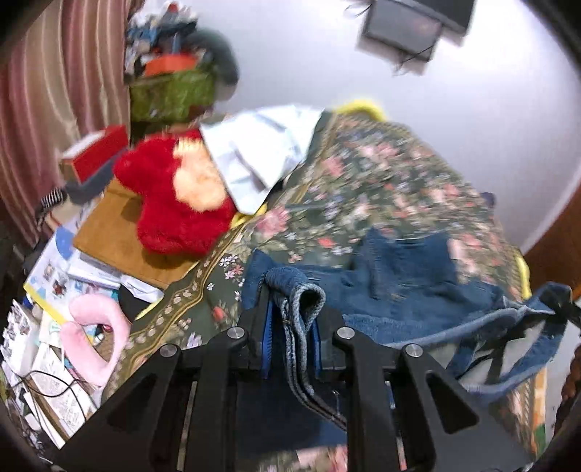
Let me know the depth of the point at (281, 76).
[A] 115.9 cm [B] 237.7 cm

[A] 115.9 cm

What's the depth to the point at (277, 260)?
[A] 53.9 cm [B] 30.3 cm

[B] 30.3 cm

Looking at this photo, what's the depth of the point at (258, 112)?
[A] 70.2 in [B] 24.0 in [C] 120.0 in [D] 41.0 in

[B] 24.0 in

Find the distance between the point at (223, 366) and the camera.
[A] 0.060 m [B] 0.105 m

[A] 0.060 m

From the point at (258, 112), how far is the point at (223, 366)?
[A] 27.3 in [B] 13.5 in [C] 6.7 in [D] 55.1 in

[A] 27.3 in

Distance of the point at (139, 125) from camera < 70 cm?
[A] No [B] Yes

[A] No

